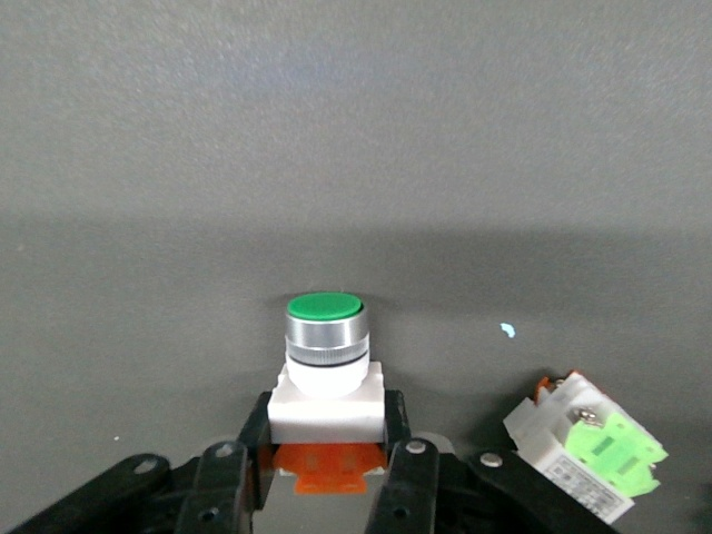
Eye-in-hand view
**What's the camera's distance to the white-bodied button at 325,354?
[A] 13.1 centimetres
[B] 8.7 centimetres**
A

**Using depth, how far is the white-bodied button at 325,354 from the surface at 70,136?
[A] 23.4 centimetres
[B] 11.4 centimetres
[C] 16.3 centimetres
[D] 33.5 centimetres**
B

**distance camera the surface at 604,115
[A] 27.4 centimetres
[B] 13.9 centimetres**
B

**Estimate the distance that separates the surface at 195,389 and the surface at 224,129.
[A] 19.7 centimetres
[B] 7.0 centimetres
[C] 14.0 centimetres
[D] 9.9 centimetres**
D

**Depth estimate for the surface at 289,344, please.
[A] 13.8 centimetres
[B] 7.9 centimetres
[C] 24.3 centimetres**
A

